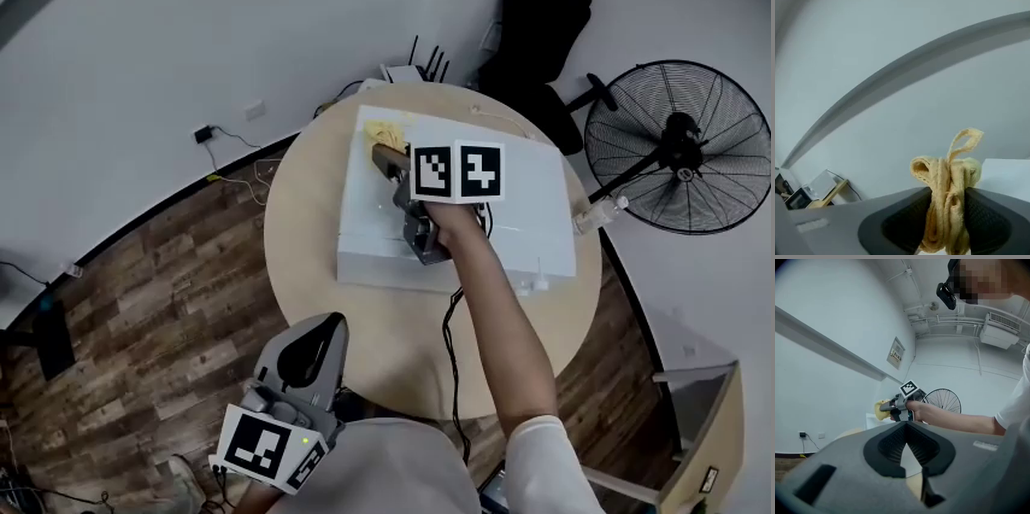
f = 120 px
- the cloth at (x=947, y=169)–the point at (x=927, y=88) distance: 87.8 centimetres.
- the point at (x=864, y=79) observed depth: 91.5 centimetres.
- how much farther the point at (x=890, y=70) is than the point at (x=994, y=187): 77.9 centimetres.
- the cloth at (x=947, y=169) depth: 9.8 centimetres.
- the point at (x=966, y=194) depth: 8.5 centimetres.
